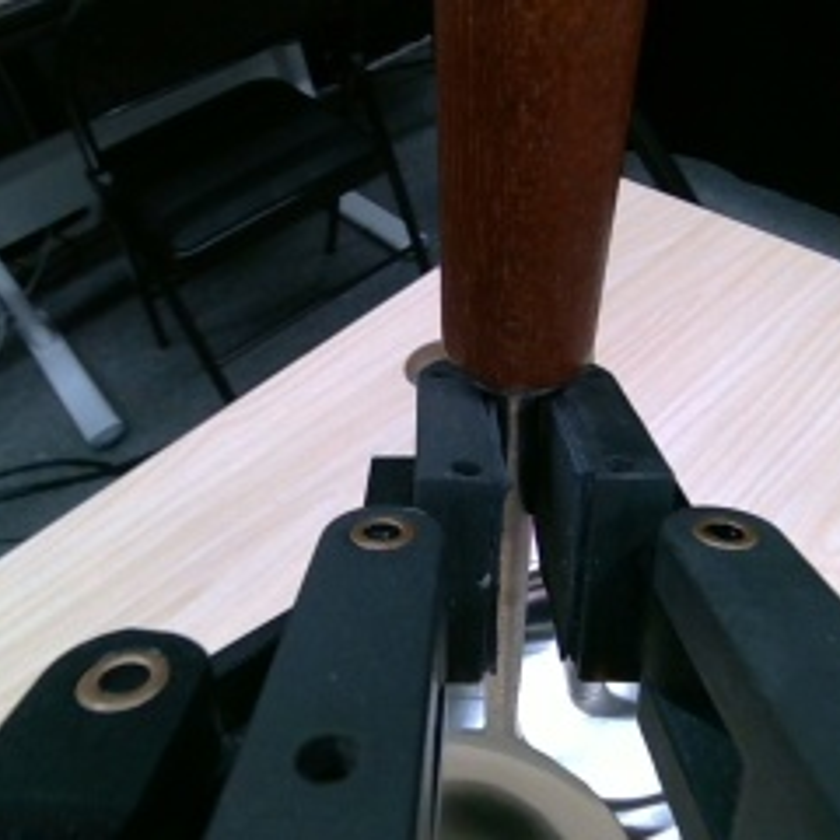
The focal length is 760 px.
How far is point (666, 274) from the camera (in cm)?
54.2
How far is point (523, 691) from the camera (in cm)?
35.3
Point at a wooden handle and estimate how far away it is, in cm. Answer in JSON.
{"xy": [537, 57], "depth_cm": 7.4}
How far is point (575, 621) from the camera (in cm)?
8.6
